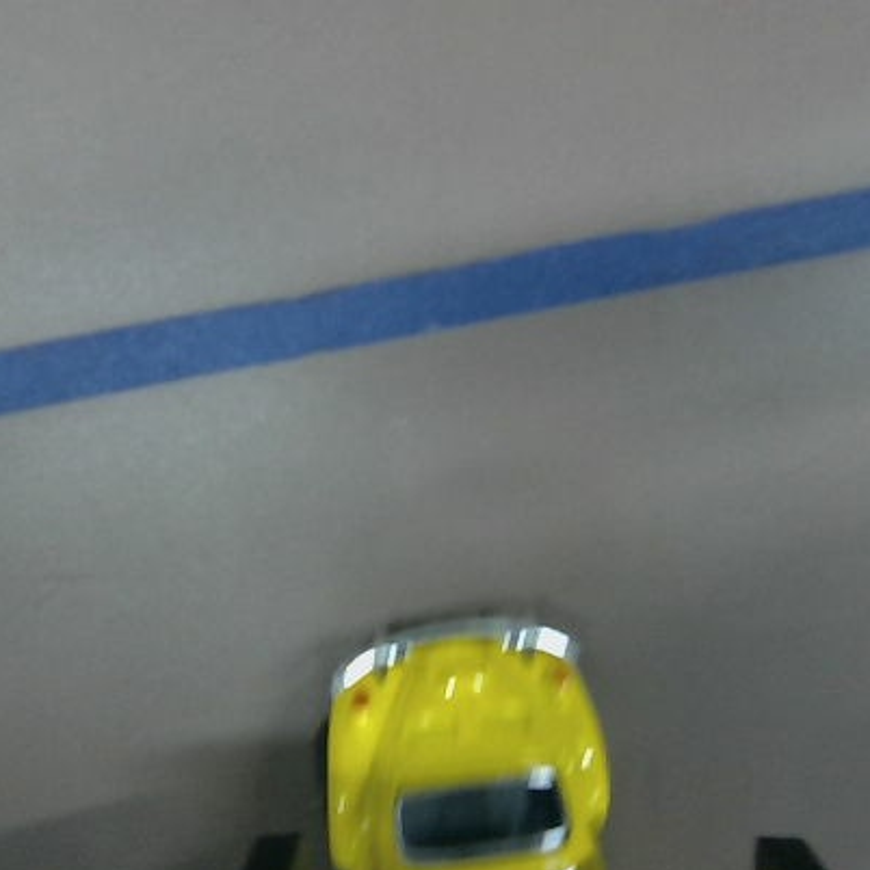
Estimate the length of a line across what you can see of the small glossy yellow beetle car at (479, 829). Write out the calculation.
Physical size ≈ 4.5 cm
Edge pixels: (330, 831), (600, 828)
Size in pixels = √((600 - 330)² + (831 - 828)²) = 270 px
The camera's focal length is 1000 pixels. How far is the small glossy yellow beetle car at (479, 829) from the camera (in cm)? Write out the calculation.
Depth = focal length · physical size / size in pixels = 1000 · 4.5 / 270 = 16.7 cm
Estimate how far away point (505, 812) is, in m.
0.165
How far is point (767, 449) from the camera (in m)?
0.184
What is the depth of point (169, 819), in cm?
18.2
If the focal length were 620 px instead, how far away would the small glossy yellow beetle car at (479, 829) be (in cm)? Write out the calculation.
Depth = focal length · physical size / size in pixels = 620 · 4.5 / 270 = 10.3 cm
